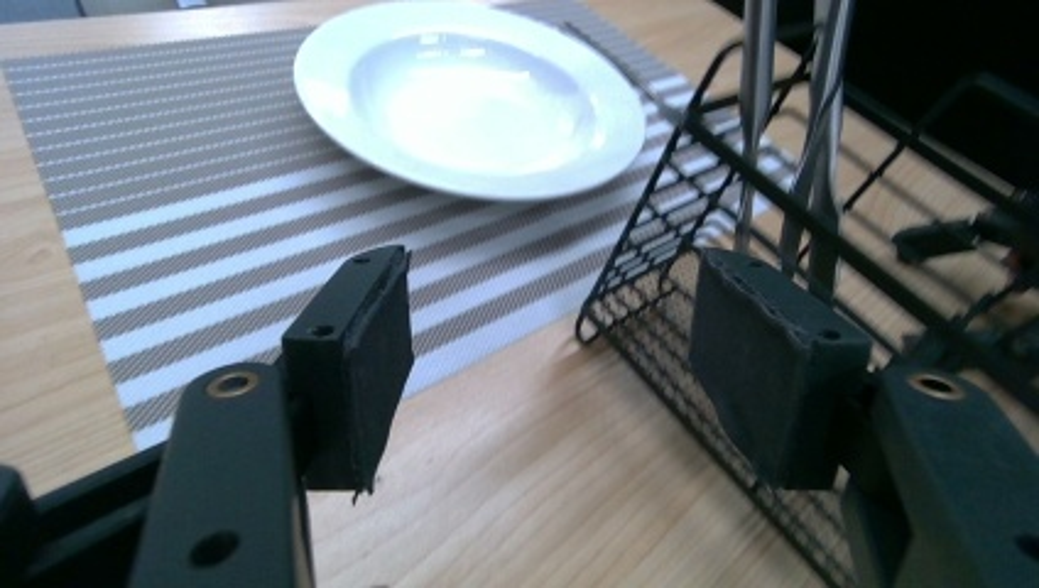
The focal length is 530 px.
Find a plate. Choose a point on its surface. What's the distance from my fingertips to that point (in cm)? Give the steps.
Where the fingertips would meet: at (567, 324), depth ≈ 11.2 cm
Plate: at (466, 94), depth ≈ 36.1 cm
Forward = object depth - fingertip depth = 36.1 - 11.2 = 24.9 cm
Right of the fingertips ≈ -4.5 cm
Down from the fingertips ≈ -14.2 cm
Distance = √(forward² + right² + down²) = √(24.9² + (-4.5)² + (-14.2)²) = 29.0 cm
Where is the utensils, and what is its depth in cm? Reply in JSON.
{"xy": [824, 133], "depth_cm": 19.0}
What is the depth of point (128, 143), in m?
0.280
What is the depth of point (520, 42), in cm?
37.7
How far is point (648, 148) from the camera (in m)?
0.376
